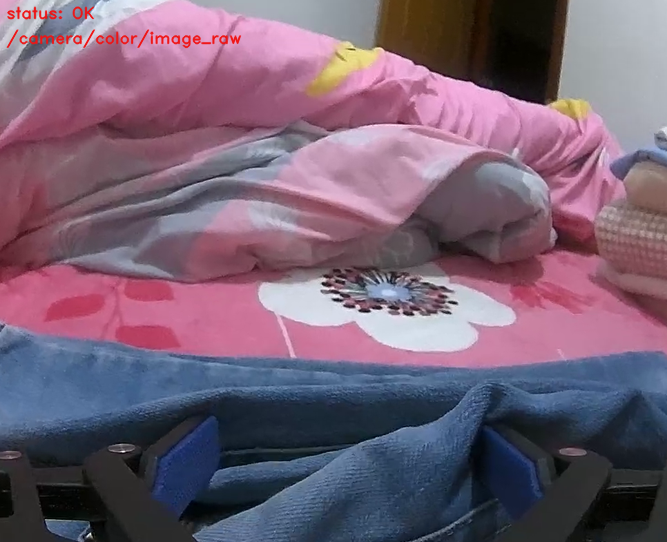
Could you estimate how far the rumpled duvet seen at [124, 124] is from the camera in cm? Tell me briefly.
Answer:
Around 43.6 cm.
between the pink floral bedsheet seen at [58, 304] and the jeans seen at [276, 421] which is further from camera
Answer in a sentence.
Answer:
I think the pink floral bedsheet.
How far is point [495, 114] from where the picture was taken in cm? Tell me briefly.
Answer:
71.1 cm from the camera.
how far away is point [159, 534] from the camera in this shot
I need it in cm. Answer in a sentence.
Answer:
The camera is 6.6 cm from point [159, 534].
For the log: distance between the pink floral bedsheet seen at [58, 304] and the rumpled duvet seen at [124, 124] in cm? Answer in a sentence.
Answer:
The distance is about 17.6 cm.
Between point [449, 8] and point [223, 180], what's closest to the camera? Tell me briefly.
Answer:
Closer: point [223, 180]
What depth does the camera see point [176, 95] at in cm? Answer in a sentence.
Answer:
The camera is 44.6 cm from point [176, 95].
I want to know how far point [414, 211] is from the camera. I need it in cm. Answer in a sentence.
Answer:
It's roughly 58.4 cm from the lens.
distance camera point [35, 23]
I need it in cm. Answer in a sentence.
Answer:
It's roughly 35.0 cm from the lens.
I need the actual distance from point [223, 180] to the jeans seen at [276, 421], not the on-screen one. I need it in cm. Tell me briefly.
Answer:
Best guess: 36.6 cm.
